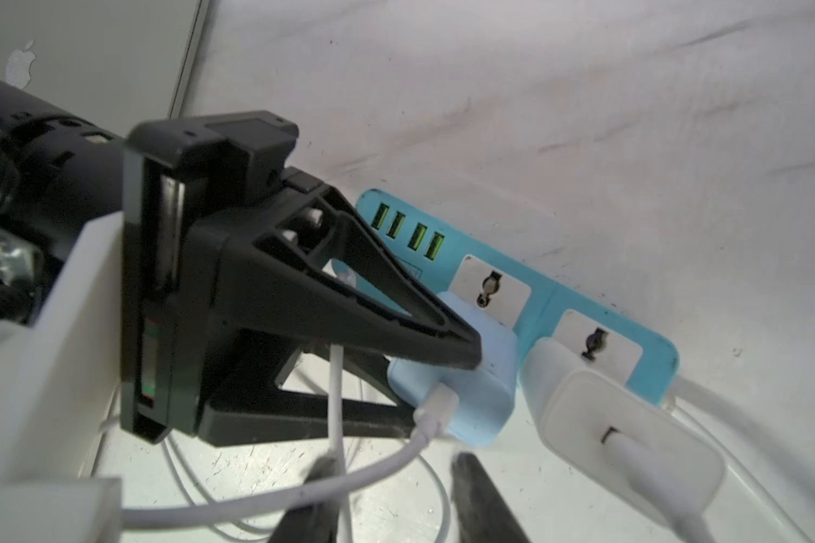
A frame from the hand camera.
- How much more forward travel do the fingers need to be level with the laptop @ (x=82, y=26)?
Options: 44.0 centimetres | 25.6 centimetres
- 25.6 centimetres
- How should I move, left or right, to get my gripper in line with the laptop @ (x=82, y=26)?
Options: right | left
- left
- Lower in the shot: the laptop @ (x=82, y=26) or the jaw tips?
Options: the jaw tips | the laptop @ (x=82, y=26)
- the jaw tips
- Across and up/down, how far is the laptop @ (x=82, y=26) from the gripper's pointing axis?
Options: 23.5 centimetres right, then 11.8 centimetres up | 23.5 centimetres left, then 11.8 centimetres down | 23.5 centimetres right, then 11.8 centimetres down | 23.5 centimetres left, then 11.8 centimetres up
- 23.5 centimetres left, then 11.8 centimetres up
